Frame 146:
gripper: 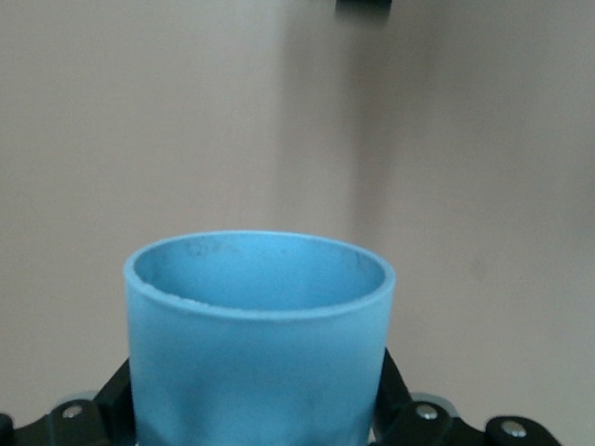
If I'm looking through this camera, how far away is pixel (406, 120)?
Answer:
Approximately 17.1 inches.
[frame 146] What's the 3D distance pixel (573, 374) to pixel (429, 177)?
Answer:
Approximately 11.2 inches.
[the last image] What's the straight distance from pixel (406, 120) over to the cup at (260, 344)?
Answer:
Approximately 15.2 inches.
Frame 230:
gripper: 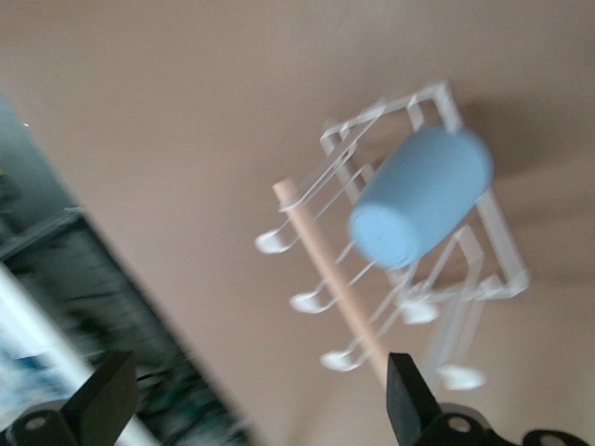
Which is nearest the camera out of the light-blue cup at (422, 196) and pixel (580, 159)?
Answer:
The light-blue cup at (422, 196).
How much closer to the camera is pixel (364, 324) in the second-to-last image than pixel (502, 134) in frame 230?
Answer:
10.3 inches.
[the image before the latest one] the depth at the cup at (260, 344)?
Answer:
Approximately 3.6 inches.
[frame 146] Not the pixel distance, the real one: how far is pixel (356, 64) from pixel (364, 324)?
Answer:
Approximately 14.6 inches.
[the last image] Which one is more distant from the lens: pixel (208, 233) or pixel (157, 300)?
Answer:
Pixel (157, 300).
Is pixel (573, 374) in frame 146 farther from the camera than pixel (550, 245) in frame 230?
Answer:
Yes.
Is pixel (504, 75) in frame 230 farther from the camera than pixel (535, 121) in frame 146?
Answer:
No.
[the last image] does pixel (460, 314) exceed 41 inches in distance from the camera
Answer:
No.
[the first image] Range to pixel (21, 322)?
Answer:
Approximately 18.9 inches.
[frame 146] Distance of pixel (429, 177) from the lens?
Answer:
Approximately 17.6 inches.
